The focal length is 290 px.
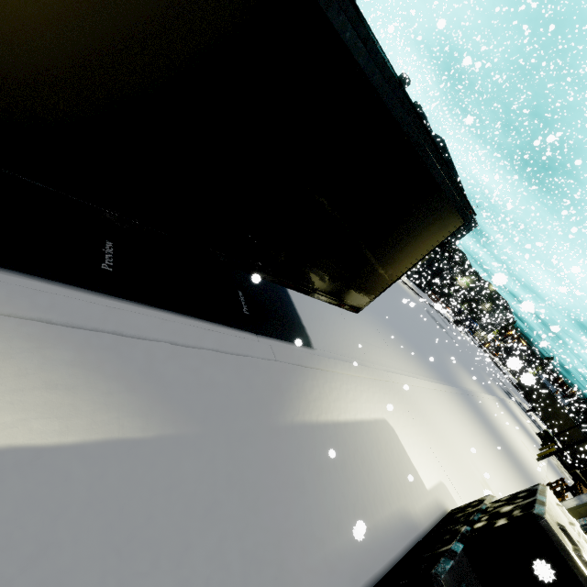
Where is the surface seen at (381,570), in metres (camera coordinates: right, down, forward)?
(1.10, 3.47, 3.68)

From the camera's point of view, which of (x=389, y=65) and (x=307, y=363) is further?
(x=307, y=363)

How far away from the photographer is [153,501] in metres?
2.43

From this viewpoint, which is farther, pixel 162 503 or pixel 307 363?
pixel 307 363

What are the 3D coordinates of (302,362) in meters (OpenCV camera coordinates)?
(0.17, 1.31, 5.57)

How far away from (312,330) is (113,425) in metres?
5.47

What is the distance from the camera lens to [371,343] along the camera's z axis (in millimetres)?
10602

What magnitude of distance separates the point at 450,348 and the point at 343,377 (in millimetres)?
25293

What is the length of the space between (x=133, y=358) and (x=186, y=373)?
2.08ft

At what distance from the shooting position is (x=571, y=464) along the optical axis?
44969 millimetres

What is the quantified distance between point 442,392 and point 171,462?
12.6 metres

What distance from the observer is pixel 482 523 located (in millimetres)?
3883

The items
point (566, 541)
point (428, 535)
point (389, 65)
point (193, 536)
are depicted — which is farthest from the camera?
point (428, 535)

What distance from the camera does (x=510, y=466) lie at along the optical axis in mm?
12609

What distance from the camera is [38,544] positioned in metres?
1.83

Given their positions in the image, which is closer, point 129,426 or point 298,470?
point 129,426

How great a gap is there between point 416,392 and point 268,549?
326 inches

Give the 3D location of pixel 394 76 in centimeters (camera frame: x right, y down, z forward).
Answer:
(103, -220, 298)

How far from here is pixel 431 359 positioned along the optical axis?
11109mm

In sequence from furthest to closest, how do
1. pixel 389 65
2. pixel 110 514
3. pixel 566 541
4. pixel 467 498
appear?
pixel 467 498, pixel 566 541, pixel 389 65, pixel 110 514

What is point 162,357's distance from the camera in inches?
134

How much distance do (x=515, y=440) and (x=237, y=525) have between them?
22.2 meters

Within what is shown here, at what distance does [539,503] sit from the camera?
370 centimetres
